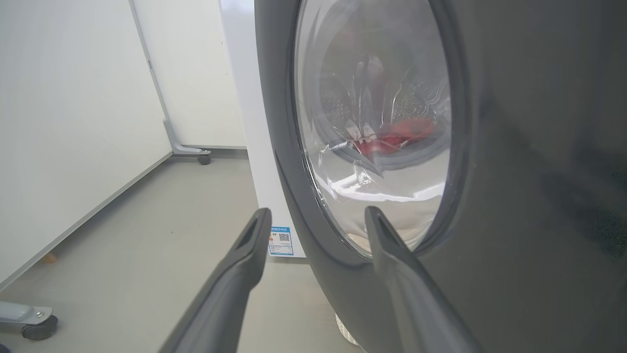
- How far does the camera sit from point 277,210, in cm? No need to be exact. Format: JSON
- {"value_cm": 56}
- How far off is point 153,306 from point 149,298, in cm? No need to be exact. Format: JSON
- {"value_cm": 2}
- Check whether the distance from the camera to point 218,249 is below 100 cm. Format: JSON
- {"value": true}
